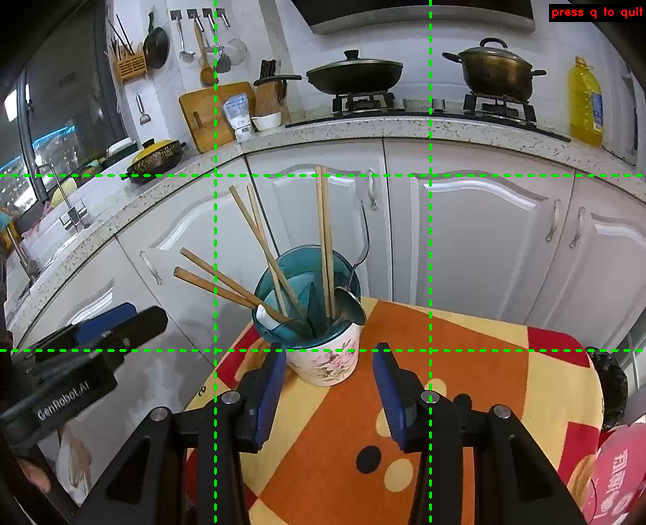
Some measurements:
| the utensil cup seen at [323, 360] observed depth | 25 cm |
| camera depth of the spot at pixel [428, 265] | 64 cm |
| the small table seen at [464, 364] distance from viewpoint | 29 cm |
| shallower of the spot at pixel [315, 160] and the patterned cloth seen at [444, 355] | the patterned cloth seen at [444, 355] |
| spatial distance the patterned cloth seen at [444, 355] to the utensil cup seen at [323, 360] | 18 cm |
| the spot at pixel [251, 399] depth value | 8 cm |
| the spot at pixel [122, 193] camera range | 74 cm |
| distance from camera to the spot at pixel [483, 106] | 48 cm |
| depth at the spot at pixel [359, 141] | 50 cm |
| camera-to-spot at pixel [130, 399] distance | 50 cm |
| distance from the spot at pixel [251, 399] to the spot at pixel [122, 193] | 116 cm |
